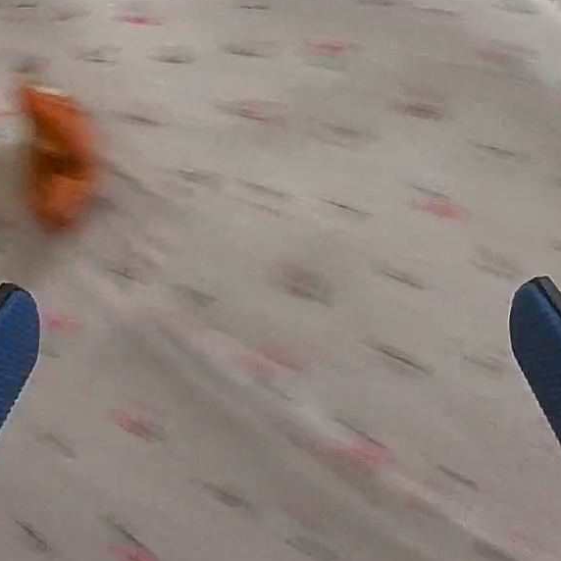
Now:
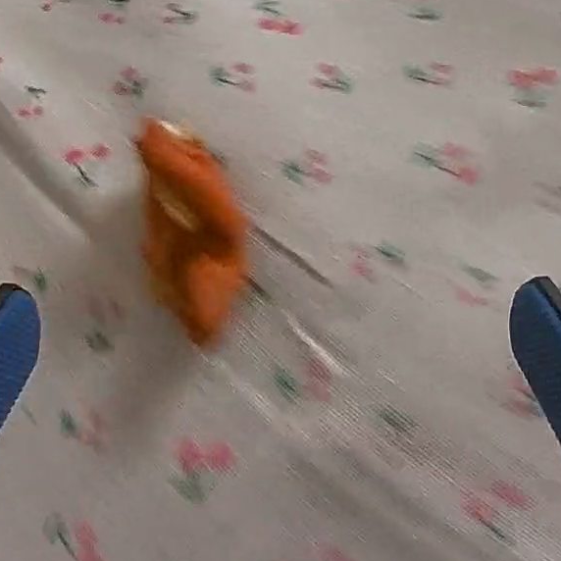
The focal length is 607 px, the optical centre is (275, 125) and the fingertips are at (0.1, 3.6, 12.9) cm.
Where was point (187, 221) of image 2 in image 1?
[54, 151]
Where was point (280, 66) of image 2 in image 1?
[136, 47]
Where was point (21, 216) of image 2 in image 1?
out of view
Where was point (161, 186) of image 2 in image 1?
[39, 129]
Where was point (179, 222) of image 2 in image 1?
[48, 152]
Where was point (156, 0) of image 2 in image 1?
[52, 4]
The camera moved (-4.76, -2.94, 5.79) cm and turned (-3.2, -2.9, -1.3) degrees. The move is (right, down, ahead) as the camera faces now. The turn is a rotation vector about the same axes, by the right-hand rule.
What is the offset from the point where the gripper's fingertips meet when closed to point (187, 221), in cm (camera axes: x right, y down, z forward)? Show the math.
In image 1: (54, 151)
Lens distortion: small
Without the rotation = (54, 151) rotated by (3.2, 2.9, 1.3) degrees = (88, 112)
Shift in y = 112 - 221 = -109 px
Pixels from centre = 112 - 125 = -13 px
Depth = (focal length × move down - pixels from centre × move ahead) / shift = (607 × (-2.94) - (-13) × 5.79) / (-109) = (-1784.58 - (-75.27)) / (-109) = -1709.31 / (-109) = 15.7 cm
Right of the camera = (x - centre x) × depth / focal length = (187 - 275) × 15.7 / 607 = -2.3 cm
Down from the camera = (y - centre y) × depth / focal length = (221 - 125) × 15.7 / 607 = 2.5 cm
Offset = (right, down, depth) - fingertips = (-2.3, 2.5, 15.7) - (0.1, 3.6, 12.9) = (-2.4, -1.1, 2.8) cm
If I closed now, would that point be between the fingertips? no
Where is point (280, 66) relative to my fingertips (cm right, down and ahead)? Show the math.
In image 1: (136, 47)
Lens distortion: small
Without the rotation = (136, 47) rotated by (3.2, 2.9, 1.3) degrees = (169, 10)
Shift in x = 169 - 280 = -111 px
Pixels from centre = 169 - 275 = -106 px
Depth = (focal length × move right - pixels from centre × move ahead) / shift = (607 × (-4.76) - (-106) × 5.79) / (-111) = (-2889.32 - (-613.74)) / (-111) = -2275.58 / (-111) = 20.5 cm
Right of the camera = (x - centre x) × depth / focal length = (280 - 275) × 20.5 / 607 = 0.2 cm
Down from the camera = (y - centre y) × depth / focal length = (66 - 125) × 20.5 / 607 = -2.0 cm
Offset = (right, down, depth) - fingertips = (0.2, -2.0, 20.5) - (0.1, 3.6, 12.9) = (0.1, -5.6, 7.6) cm
If I closed now, would that point be between the fingertips? no
